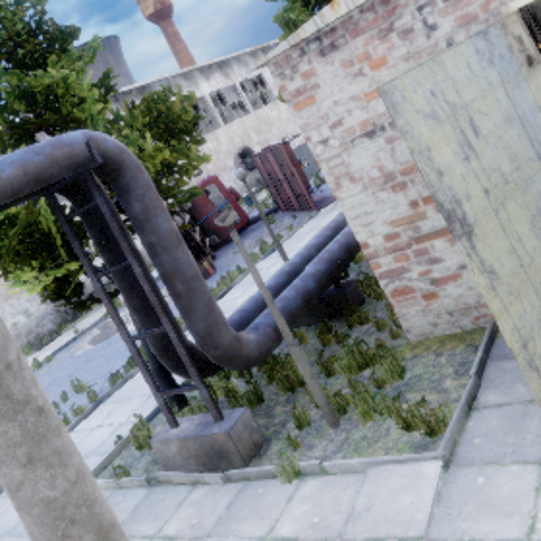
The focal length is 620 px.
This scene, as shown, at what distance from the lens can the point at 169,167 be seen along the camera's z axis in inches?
473

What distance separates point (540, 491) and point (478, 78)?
416cm

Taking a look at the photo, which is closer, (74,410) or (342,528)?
(342,528)

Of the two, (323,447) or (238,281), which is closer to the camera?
(323,447)

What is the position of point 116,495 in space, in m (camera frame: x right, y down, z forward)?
(-2.49, 3.50, 10.61)

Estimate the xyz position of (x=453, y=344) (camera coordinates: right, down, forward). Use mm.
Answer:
(2678, 1005, 9562)

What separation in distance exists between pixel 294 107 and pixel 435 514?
575cm

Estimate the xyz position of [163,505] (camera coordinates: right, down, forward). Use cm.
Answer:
(-157, 327, 956)

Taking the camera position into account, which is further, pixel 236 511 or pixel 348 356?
pixel 348 356

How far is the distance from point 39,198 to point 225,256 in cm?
1722

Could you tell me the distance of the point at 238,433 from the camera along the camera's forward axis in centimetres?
933

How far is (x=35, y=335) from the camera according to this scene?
1120 inches

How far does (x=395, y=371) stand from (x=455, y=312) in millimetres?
1347

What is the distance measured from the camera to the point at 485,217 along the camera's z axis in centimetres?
654

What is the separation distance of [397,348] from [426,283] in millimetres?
1088

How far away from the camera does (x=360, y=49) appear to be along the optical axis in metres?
8.47

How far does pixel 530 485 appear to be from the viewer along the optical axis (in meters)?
6.35

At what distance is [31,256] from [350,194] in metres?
5.47

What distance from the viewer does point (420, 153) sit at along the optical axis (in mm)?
6111

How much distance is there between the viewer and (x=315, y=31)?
27.9 feet

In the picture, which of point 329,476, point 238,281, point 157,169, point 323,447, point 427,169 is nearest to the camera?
point 427,169

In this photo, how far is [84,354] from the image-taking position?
874 inches

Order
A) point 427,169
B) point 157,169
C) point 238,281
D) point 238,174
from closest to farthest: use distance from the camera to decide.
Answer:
point 427,169 → point 157,169 → point 238,174 → point 238,281
